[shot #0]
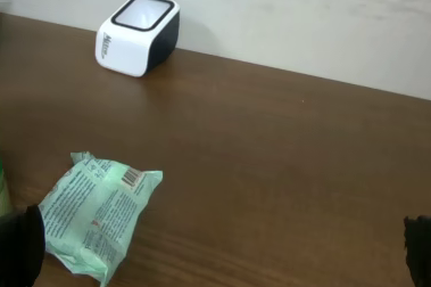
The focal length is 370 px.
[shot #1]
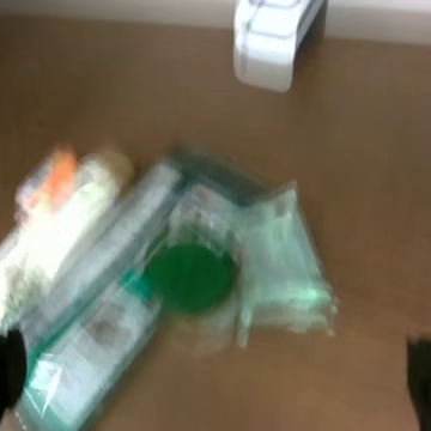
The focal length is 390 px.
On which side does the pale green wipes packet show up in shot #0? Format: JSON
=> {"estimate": "left"}
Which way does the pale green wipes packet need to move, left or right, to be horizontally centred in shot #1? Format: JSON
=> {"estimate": "left"}
